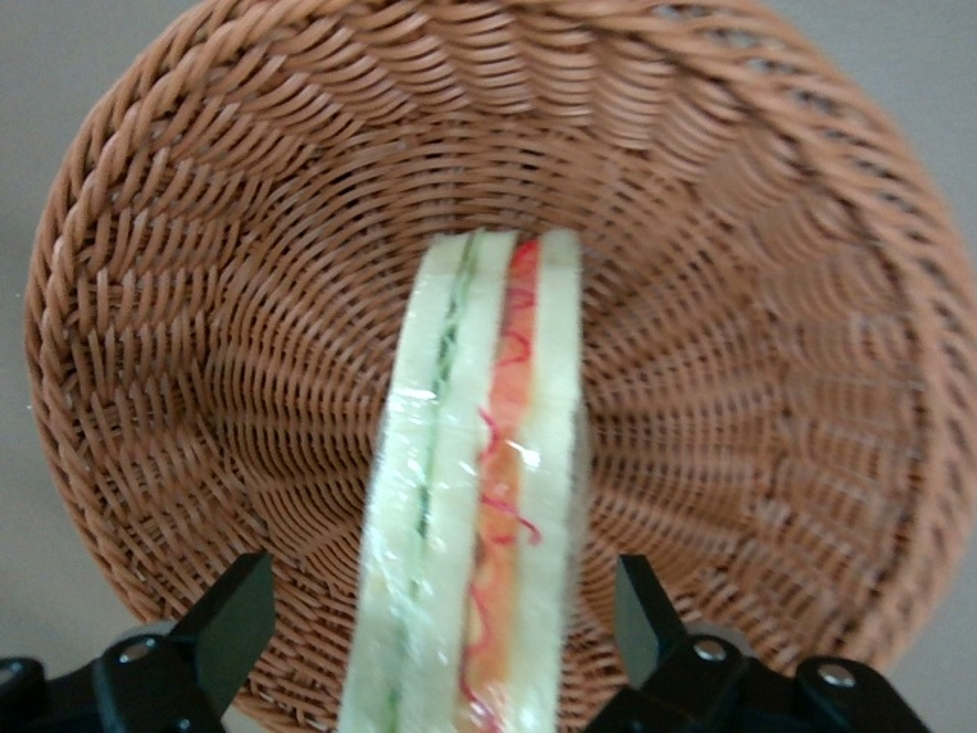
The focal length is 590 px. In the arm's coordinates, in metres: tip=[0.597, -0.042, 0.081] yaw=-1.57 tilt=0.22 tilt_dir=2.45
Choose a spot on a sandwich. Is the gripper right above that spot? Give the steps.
Sandwich: pixel (472, 490)
Going straight down, the gripper lands at: (448, 564)
Offset right in the picture ≈ 0.010 m
Offset up in the picture ≈ 0.034 m
Picture right, in the arm's axes = (cos(yaw), sin(yaw)) = (cos(-1.57), sin(-1.57)) = (0.001, -1.000)
Picture up, in the arm's axes = (-sin(yaw), cos(yaw)) = (1.000, 0.001)
Move = offset right · picture right + offset up · picture up = 0.010 · (0.001, -1.000) + 0.034 · (1.000, 0.001) = (0.034, -0.010) m
Target = tip + move = (0.597, -0.042) + (0.034, -0.010) = (0.631, -0.052) m
Distance to move = √(0.034² + (-0.010)²) = 0.035 m
Lined up (within 0.02 m)? 0.035 ≥ 0.02, so no
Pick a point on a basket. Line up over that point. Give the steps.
Basket: pixel (197, 304)
Going straight down, the gripper lands at: (448, 564)
Offset right in the picture ≈ -0.107 m
Offset up in the picture ≈ 0.057 m
Picture right, in the arm's axes = (cos(yaw), sin(yaw)) = (cos(-1.57), sin(-1.57)) = (0.001, -1.000)
Picture up, in the arm's axes = (-sin(yaw), cos(yaw)) = (1.000, 0.001)
Move = offset right · picture right + offset up · picture up = -0.107 · (0.001, -1.000) + 0.057 · (1.000, 0.001) = (0.057, 0.107) m
Target = tip + move = (0.597, -0.042) + (0.057, 0.107) = (0.654, 0.065) m
Distance to move = √(0.057² + 0.107²) = 0.121 m
Lined up before moving (within 0.02 m)? 0.121 ≥ 0.02, so no
